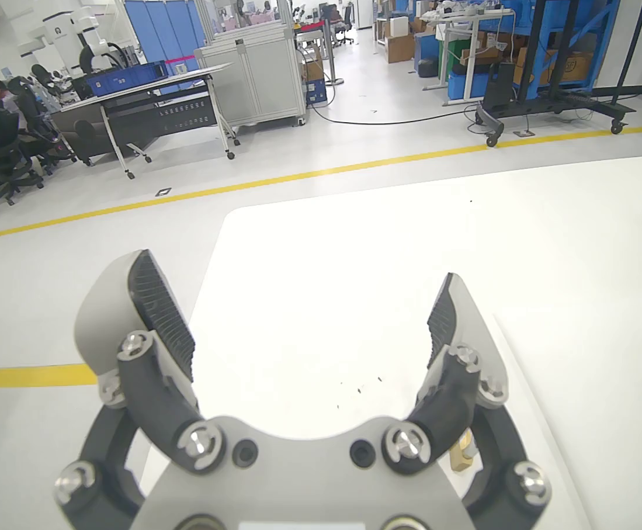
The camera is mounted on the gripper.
Which is at less depth: the spot at [438, 96] or the spot at [181, 33]? Pretty sure it's the spot at [438, 96].
What is the distance between the camera and the spot at [456, 113]? Round it. Its depth is about 2.5 m.
Relative to the spot at [402, 191], how far back does the spot at [14, 274] sit? Round it. 1.2 m behind.
How far into the scene is the spot at [511, 297], counting from the camera? Round it. Around 0.3 m.
